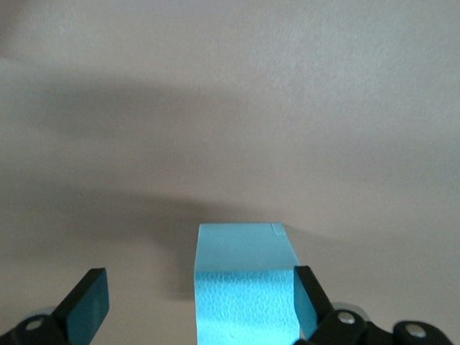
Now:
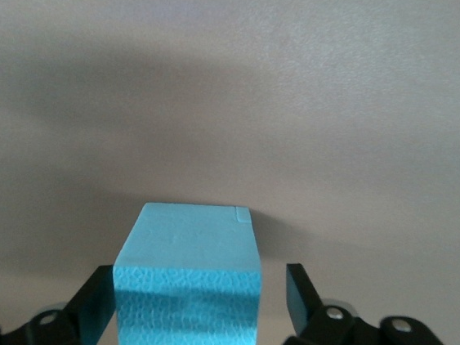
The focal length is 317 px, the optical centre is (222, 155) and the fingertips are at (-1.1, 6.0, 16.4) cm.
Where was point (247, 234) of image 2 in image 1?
[285, 243]
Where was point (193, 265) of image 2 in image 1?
[251, 269]
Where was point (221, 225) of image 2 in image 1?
[264, 238]
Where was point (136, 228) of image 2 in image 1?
[200, 244]
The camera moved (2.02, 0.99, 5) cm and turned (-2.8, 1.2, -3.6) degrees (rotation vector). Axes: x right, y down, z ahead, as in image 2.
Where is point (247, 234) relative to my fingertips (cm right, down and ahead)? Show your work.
Match in image 1: (285, 243)
Lens distortion: small
Without the rotation = (285, 243) rotated by (2.8, -1.2, 3.6) degrees = (272, 230)
Shift in x = 272 − 247 = 25 px
Pixels from centre = 272 − 222 = 50 px
Depth = (focal length × move right − pixels from centre × move ahead) ÷ shift = (317 × 2.02 − 50 × 5) ÷ 25 = (640.34 − 250) ÷ 25 = 390.34 ÷ 25 = 15.6 cm
Right of the camera = (x − centre x) × depth ÷ focal length = (247 − 222) × 15.6 ÷ 317 = 1.2 cm
Down from the camera = (y − centre y) × depth ÷ focal length = (234 − 155) × 15.6 ÷ 317 = 3.9 cm
Offset = (right, down, depth) − fingertips = (1.2, 3.9, 15.6) − (-1.1, 6.0, 16.4) = (2.3, -2.1, -0.8) cm
Is that point where the fingertips would close? no
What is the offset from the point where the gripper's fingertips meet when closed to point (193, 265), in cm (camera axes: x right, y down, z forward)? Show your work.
Match in image 1: (251, 269)
Lens distortion: small
Without the rotation = (251, 269) rotated by (2.8, -1.2, 3.6) degrees = (237, 253)
Shift in x = 237 − 193 = 44 px
Pixels from centre = 237 − 222 = 15 px
Depth = (focal length × move right − pixels from centre × move ahead) ÷ shift = (317 × 2.02 − 15 × 5) ÷ 44 = (640.34 − 75) ÷ 44 = 565.34 ÷ 44 = 12.8 cm
Right of the camera = (x − centre x) × depth ÷ focal length = (193 − 222) × 12.8 ÷ 317 = -1.2 cm
Down from the camera = (y − centre y) × depth ÷ focal length = (265 − 155) × 12.8 ÷ 317 = 4.4 cm
Offset = (right, down, depth) − fingertips = (-1.2, 4.4, 12.8) − (-1.1, 6.0, 16.4) = (-0.1, -1.6, -3.6) cm
Is that point where the fingertips would close? no
